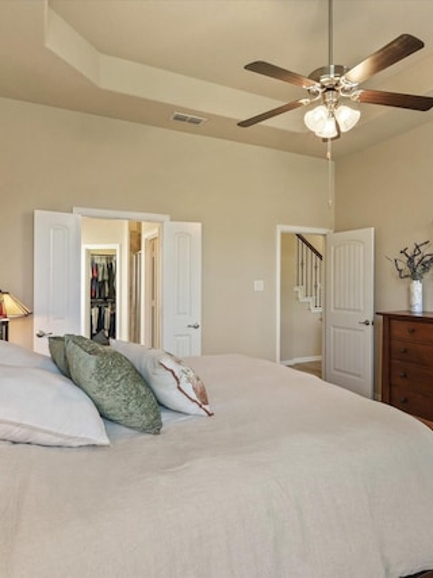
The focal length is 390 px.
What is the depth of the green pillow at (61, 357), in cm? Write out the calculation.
Edge pixels: (47, 344), (109, 344)
Real size ≈ 26.4 cm
Apparent size = 109 - 47 = 62 px
Distance from the camera = focal length * real size / apparent size = 390 * 26.4 / 62 = 166.1 cm
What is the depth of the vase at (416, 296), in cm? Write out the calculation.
Edge pixels: (415, 280), (416, 312)
Real size ≈ 32.5 cm
Apparent size = sqrt((416 - 415)^2 + (312 - 280)^2) = 32 px
Distance from the camera = focal length * real size / apparent size = 390 * 32.5 / 32 = 396.1 cm
